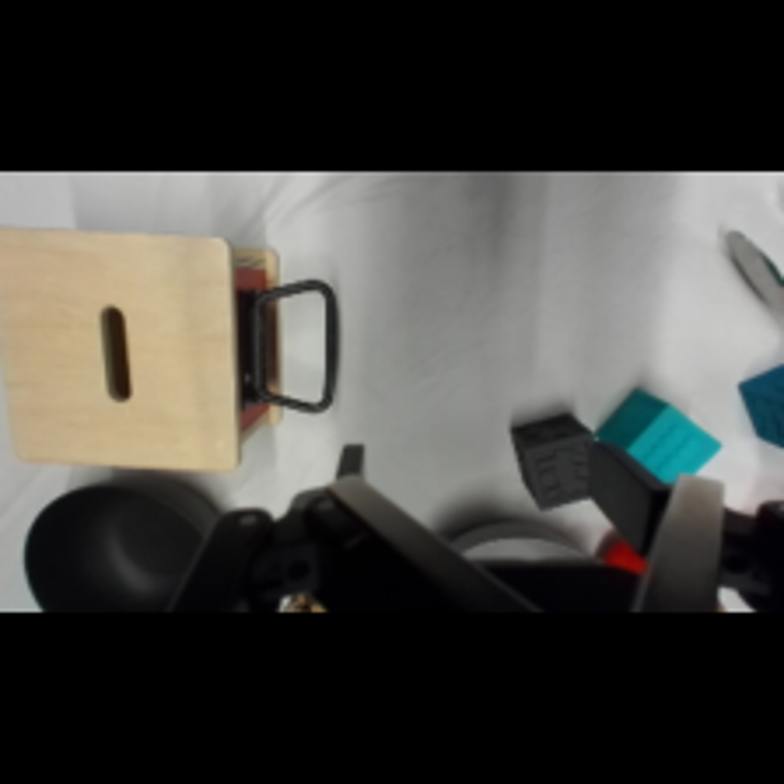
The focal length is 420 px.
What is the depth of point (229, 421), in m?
0.282
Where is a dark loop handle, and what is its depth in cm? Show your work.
Location: (260, 379)
Opposite edges: (253, 346), (337, 346)
Apparent size = 337 - 253 = 84 px
True size ~ 6.3 cm
Distance = focal length * true size / apparent size = 420 * 6.3 / 84 = 31.5 cm
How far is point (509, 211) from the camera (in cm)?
34.5
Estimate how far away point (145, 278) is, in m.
0.262
